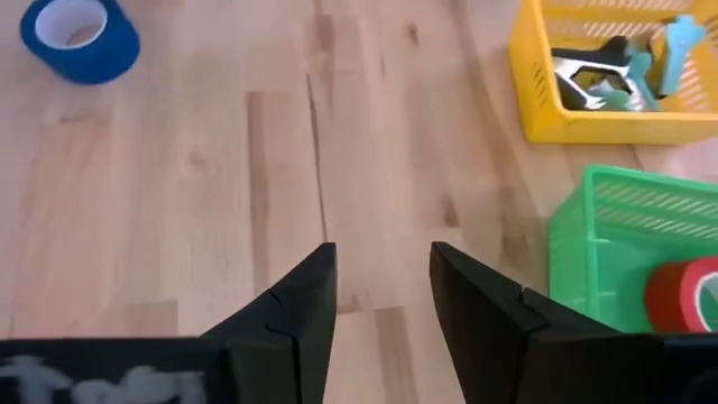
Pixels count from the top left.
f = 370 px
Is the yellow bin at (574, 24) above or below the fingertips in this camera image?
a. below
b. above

b

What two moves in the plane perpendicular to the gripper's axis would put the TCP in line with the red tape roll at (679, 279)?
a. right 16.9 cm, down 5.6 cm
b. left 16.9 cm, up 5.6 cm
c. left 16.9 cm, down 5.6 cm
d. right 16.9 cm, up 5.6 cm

a

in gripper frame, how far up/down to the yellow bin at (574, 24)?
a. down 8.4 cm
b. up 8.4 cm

b

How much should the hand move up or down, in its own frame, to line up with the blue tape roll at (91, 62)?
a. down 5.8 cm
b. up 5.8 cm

b

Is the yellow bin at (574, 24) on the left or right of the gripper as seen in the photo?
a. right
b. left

a

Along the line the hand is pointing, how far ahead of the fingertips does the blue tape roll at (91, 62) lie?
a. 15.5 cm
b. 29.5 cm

a

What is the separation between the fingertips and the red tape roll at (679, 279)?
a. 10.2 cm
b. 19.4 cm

b

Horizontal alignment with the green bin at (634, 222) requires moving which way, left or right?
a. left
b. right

b

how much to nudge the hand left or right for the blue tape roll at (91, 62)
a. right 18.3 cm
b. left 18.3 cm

b

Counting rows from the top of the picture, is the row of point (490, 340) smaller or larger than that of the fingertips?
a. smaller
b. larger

b

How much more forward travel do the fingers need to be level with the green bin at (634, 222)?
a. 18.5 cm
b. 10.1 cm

b

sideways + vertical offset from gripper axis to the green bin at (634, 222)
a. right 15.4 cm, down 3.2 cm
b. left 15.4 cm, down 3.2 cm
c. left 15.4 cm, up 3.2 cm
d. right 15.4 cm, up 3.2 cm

a

